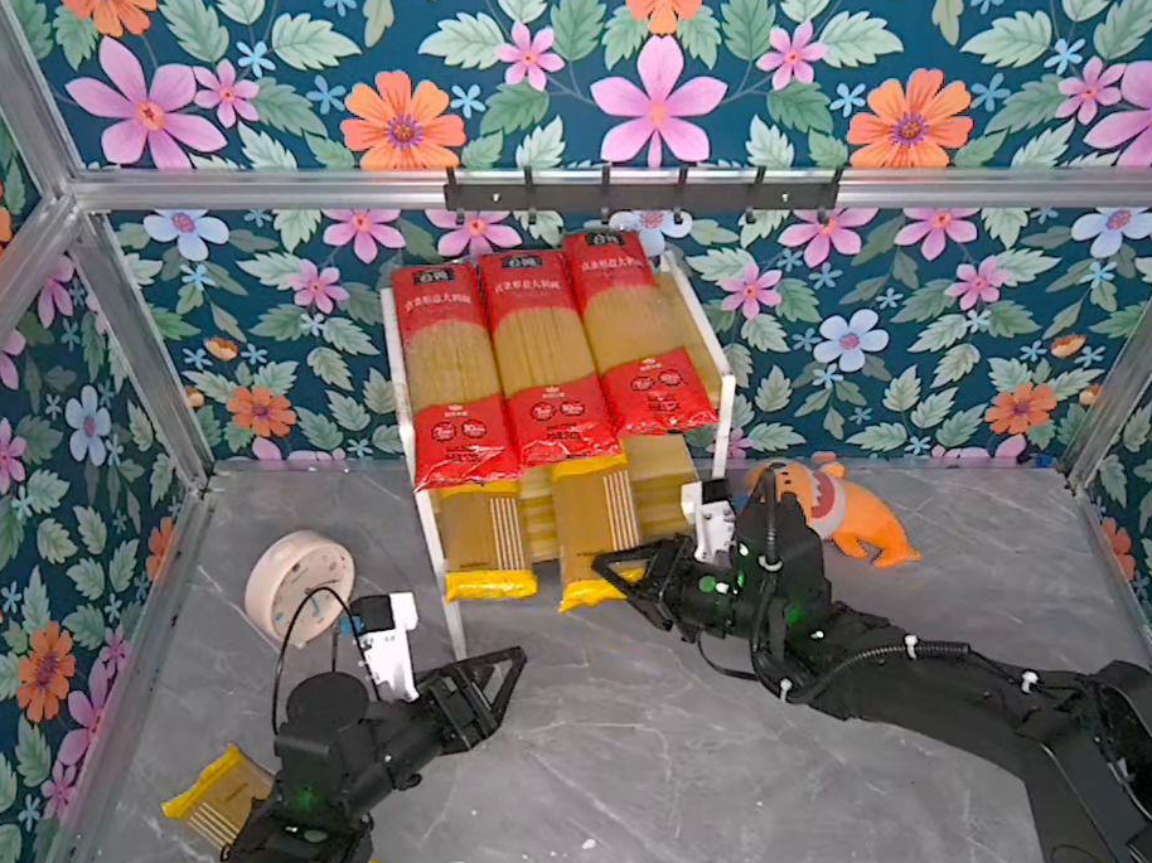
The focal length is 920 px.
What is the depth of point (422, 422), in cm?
76.7
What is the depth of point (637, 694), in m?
1.02
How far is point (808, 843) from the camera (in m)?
0.92
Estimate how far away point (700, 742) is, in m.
0.98
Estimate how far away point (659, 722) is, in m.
0.99
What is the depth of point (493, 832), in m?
0.93
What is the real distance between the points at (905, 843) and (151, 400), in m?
1.01
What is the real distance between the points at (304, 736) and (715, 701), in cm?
49.8
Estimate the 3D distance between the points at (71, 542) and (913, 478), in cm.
102.2
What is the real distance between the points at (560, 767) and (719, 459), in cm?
36.0
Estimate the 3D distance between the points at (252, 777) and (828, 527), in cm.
69.5
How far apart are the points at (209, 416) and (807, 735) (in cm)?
85.4
